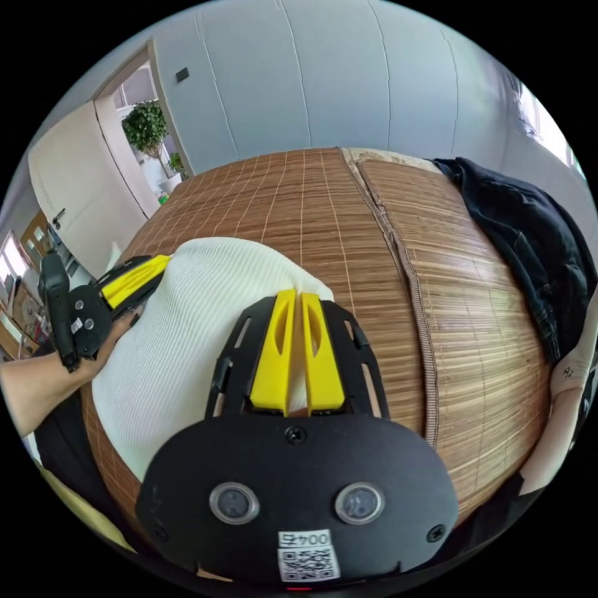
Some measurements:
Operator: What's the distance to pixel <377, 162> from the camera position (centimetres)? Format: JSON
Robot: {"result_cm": 47.3}
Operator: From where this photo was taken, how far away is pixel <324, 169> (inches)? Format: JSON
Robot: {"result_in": 18.5}
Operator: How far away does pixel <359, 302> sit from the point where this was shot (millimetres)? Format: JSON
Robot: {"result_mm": 211}
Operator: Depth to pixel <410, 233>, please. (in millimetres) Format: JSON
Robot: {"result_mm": 265}
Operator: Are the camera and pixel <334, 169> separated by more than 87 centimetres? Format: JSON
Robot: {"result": false}
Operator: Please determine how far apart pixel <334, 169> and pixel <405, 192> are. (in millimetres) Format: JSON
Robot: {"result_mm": 244}
